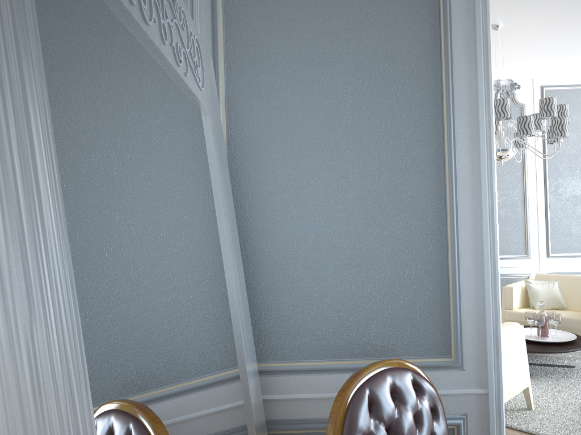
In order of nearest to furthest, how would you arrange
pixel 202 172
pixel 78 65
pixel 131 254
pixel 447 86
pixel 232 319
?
pixel 78 65
pixel 131 254
pixel 202 172
pixel 232 319
pixel 447 86

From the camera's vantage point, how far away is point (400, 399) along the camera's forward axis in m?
1.48

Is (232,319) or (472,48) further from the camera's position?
(472,48)

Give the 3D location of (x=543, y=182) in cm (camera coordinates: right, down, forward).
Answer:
(270, -28, 536)

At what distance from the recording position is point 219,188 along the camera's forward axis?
1408mm

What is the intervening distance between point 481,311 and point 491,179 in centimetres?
45

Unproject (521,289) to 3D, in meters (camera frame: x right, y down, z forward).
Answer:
(2.20, 0.77, 4.80)

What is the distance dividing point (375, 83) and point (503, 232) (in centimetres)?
419

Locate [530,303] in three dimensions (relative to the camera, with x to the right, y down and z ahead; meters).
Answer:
(2.28, 0.90, 4.79)

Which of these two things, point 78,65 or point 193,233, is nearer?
point 78,65

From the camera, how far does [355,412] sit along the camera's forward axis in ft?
4.48

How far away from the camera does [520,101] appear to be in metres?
5.37

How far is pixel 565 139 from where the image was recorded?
5.37m

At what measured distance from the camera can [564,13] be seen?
3810mm

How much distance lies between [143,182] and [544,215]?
5.50 metres

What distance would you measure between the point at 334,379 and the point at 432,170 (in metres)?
0.79

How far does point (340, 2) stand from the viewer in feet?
5.66

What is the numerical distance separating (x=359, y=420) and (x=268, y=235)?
0.65 metres

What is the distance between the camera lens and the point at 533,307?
15.6ft

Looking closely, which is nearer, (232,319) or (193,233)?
(193,233)

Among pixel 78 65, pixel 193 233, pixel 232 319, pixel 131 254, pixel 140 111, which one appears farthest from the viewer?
pixel 232 319

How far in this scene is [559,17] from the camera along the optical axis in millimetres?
3886

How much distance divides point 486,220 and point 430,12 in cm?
74
